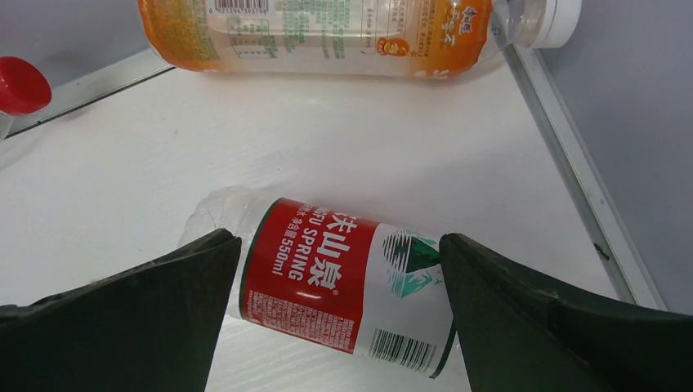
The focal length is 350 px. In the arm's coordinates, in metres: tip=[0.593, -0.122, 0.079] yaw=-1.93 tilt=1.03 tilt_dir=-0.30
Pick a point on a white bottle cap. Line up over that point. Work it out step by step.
White bottle cap: pixel (554, 26)
Where the gripper would land: (339, 238)
Offset right in the picture: about 0.106 m
Offset up in the picture: about 0.105 m
Picture right, in the arm's axes = (cos(yaw), sin(yaw)) = (cos(-1.93), sin(-1.93)) = (-0.352, -0.936)
Picture up, in the arm's axes = (-sin(yaw), cos(yaw)) = (0.936, -0.352)
Move = offset right * picture right + offset up * picture up = 0.106 * (-0.352, -0.936) + 0.105 * (0.936, -0.352) = (0.061, -0.136) m
Target = tip + move = (0.593, -0.122) + (0.061, -0.136) = (0.654, -0.258) m
Distance to move = sqrt(0.061^2 + (-0.136)^2) = 0.149 m
Already lined up (within 0.02 m)? 0.149 >= 0.02, so no
